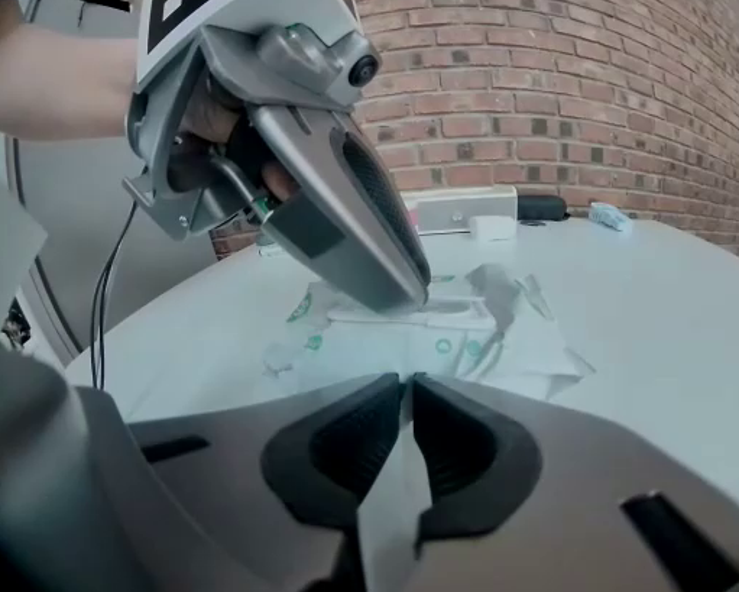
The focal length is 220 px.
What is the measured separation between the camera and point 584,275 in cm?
18.3

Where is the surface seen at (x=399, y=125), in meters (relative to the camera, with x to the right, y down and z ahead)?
(0.059, -0.399, 0.419)

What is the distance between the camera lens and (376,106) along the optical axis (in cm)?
40.7

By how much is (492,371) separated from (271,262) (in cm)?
41.9

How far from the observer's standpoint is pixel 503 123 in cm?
35.1

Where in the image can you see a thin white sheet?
[388,524]

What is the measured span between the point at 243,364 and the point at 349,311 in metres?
0.116

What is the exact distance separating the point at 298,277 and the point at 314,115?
0.270m

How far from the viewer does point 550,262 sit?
22.6 cm

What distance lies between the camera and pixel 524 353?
8.9 centimetres

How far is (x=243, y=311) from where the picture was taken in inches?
10.13

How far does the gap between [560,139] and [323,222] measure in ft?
2.090

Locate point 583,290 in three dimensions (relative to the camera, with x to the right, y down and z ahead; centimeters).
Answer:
(22.1, 0.1, 16.4)

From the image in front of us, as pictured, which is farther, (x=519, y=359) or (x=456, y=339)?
(x=456, y=339)

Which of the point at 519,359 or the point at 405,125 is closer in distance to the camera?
the point at 519,359

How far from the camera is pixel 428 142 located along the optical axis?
16.70 inches

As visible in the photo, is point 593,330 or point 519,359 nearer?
point 519,359

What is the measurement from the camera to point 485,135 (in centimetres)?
37.9
